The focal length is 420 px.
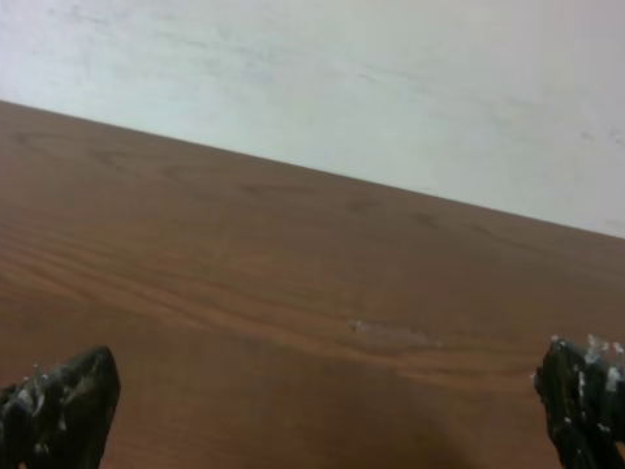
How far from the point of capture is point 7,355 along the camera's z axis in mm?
279

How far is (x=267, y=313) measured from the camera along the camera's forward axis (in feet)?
1.150

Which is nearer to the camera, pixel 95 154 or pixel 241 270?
pixel 241 270

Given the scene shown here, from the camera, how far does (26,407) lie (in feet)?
0.242

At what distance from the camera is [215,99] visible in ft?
1.951

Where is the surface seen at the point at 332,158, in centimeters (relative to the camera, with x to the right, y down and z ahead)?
(3.0, -11.0, 61.2)

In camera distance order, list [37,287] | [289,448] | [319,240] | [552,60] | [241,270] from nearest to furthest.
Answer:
[289,448], [37,287], [241,270], [319,240], [552,60]

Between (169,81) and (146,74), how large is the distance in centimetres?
3.5

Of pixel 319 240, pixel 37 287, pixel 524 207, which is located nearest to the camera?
pixel 37 287

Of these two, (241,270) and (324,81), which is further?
(324,81)

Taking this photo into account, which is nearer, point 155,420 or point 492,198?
point 155,420

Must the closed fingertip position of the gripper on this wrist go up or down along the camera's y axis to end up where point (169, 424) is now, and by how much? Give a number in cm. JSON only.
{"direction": "down", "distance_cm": 8.0}

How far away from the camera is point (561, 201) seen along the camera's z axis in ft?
1.934

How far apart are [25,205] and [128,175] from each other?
11.7 centimetres

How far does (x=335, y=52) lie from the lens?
54.0cm

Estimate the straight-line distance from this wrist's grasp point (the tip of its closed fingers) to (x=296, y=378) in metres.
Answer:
0.216

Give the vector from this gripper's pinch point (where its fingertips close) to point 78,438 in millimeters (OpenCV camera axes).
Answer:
(-49, 7, -9)

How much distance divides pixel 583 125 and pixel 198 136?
52.7 centimetres

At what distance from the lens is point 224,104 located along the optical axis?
597 millimetres

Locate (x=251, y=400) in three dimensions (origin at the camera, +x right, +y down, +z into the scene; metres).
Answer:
(-0.040, 0.110, 0.279)

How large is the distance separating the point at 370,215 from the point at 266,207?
5.08 inches

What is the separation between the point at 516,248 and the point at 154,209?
42.7cm

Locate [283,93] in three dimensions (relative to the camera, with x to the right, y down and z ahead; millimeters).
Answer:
(-40, -193, 576)

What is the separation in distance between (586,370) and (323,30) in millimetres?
534

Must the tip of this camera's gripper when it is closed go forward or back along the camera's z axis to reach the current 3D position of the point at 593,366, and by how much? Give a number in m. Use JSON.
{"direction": "back", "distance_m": 0.020}

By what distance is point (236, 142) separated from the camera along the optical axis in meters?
0.622

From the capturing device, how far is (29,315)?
12.16 inches
